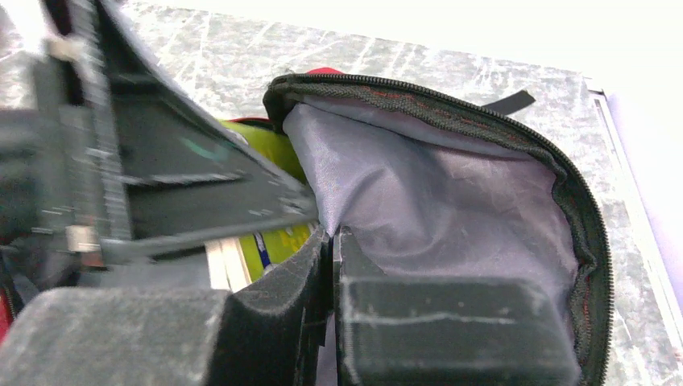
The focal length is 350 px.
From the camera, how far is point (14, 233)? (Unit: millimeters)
137 mm
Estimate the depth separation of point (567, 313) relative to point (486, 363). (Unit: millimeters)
126 mm
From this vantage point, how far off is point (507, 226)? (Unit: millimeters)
171 mm
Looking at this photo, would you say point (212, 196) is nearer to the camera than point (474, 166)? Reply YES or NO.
YES
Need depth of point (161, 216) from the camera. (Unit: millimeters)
127 mm
